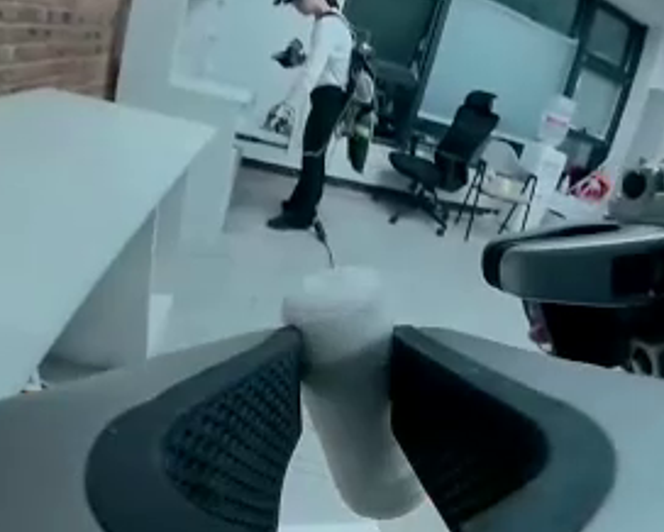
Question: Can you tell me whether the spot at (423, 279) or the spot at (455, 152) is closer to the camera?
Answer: The spot at (423, 279)

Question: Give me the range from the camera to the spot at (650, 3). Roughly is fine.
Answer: 2.6 metres

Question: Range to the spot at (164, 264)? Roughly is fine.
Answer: 1.4 metres

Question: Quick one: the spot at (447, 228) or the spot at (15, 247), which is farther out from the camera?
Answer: The spot at (447, 228)

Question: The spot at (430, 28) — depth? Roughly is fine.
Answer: 2.9 metres

